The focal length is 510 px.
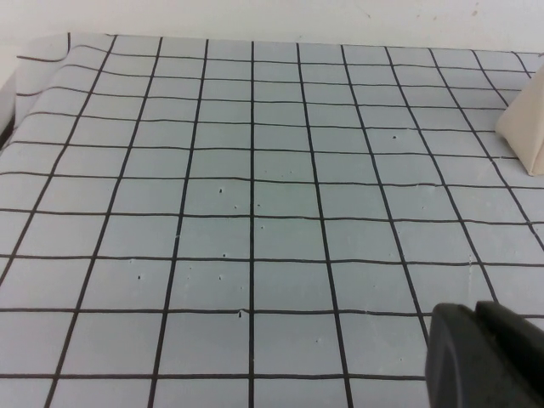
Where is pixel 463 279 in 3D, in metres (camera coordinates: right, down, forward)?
(0.121, 0.043, 0.322)

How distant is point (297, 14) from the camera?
0.556 m

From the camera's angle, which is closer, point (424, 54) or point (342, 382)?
point (342, 382)

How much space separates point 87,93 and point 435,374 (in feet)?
1.430

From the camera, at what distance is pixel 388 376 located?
0.879 feet

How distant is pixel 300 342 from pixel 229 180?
0.488 feet

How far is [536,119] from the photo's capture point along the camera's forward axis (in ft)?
1.290

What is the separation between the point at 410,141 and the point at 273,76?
0.522 ft

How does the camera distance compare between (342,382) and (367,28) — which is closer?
(342,382)

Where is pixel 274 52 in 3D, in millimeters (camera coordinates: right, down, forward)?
(7, -172, 556)

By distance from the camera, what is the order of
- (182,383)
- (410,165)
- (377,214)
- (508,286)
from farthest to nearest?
(410,165) > (377,214) > (508,286) > (182,383)

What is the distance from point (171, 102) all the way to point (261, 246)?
19.9cm

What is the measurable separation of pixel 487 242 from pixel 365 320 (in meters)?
0.114

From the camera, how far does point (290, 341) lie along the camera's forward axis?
0.921 ft

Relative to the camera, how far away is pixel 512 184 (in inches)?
15.73

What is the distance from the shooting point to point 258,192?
37.6 cm

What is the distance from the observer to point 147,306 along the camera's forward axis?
0.294 meters

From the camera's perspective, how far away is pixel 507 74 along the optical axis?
544 millimetres

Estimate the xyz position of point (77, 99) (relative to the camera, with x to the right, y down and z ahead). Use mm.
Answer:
(-170, -99, 460)

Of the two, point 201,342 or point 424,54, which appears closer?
point 201,342

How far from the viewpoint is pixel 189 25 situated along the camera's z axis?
1.837 feet

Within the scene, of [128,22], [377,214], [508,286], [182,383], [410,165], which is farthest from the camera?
[128,22]

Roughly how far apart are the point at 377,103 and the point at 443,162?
0.329 ft
